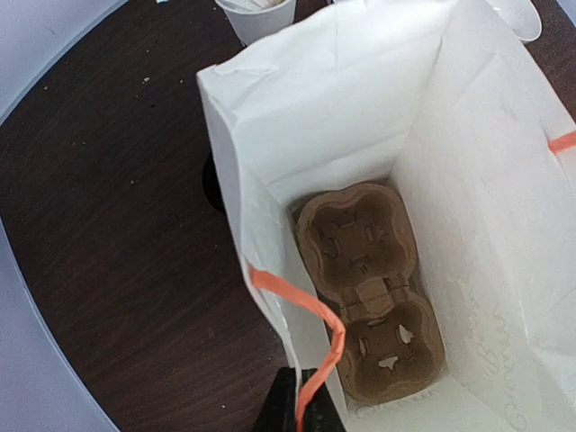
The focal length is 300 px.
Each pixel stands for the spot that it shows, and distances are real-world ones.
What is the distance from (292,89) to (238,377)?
1.132 ft

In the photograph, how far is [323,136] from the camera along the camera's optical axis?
0.540 feet

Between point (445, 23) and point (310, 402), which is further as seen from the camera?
point (445, 23)

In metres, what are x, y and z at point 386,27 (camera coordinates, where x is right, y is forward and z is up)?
(0.038, 0.107, 0.085)

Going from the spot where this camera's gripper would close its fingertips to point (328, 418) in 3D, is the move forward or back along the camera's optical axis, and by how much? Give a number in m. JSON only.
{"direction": "back", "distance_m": 0.030}

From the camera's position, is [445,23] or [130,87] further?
[130,87]

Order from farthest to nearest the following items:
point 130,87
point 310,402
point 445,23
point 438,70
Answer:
1. point 130,87
2. point 438,70
3. point 445,23
4. point 310,402

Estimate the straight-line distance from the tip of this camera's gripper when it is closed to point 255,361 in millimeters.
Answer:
282

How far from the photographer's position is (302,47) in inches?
3.95

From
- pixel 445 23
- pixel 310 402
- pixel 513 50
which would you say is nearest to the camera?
pixel 310 402

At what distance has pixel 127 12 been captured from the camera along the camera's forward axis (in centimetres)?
34.5

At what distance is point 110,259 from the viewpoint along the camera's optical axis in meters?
0.347

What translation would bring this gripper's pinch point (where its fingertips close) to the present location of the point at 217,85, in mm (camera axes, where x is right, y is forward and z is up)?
(-29, 5, 102)

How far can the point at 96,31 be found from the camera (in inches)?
13.63

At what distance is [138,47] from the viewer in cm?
34.5

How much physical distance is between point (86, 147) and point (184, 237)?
20.4 centimetres

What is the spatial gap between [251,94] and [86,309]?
0.405m

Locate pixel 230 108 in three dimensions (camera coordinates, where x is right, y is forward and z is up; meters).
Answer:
(-0.026, 0.112, 0.046)

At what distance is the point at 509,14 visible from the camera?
1.003 feet

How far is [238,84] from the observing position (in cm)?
10.2

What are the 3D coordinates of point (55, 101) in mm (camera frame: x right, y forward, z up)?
(-383, 348, 197)

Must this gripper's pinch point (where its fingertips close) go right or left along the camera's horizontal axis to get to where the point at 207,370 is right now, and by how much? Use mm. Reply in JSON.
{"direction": "left", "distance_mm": 115}

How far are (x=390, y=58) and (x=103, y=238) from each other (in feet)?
1.267

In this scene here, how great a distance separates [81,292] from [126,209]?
5.73 inches

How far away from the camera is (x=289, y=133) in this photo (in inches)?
5.83

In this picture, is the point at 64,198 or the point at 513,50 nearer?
the point at 513,50

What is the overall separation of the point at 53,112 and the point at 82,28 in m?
0.155
